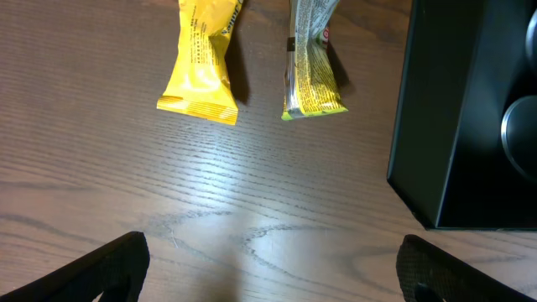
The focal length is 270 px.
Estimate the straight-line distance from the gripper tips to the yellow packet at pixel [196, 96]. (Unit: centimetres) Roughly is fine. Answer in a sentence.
The yellow packet at pixel [196, 96] is 15 centimeters away.

